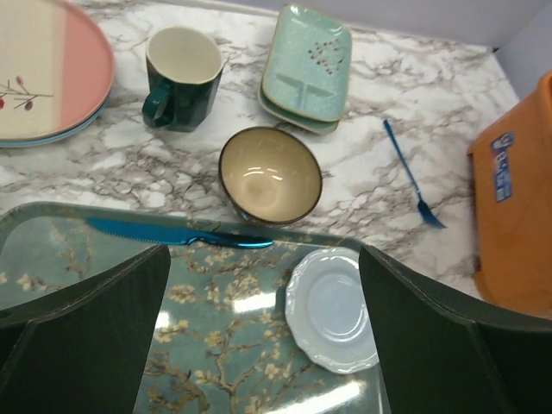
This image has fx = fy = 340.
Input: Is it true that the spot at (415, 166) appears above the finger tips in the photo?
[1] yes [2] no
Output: 1
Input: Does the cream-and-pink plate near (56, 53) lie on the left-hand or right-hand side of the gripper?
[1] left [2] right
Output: 1
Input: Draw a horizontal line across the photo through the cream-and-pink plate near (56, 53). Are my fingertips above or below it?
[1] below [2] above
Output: 1
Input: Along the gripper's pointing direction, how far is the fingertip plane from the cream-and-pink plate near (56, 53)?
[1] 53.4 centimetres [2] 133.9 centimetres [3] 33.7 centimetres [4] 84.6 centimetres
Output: 3
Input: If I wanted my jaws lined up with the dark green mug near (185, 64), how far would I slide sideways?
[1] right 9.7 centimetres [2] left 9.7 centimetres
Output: 2
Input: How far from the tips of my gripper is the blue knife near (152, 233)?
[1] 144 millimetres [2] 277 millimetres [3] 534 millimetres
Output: 2
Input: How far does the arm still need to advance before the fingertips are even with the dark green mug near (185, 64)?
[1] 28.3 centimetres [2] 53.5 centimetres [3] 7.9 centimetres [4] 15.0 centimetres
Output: 1
